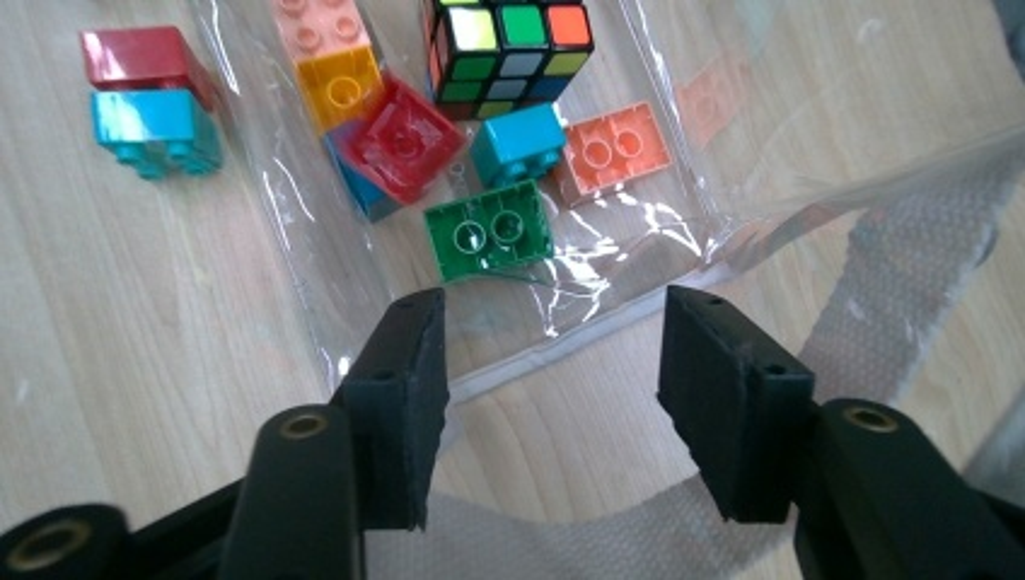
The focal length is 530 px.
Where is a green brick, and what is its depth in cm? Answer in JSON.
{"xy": [489, 238], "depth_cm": 21.6}
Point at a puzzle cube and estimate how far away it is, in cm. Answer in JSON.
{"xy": [508, 47], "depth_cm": 18.6}
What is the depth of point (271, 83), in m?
0.224
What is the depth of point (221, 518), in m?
0.062
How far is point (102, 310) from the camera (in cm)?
20.2
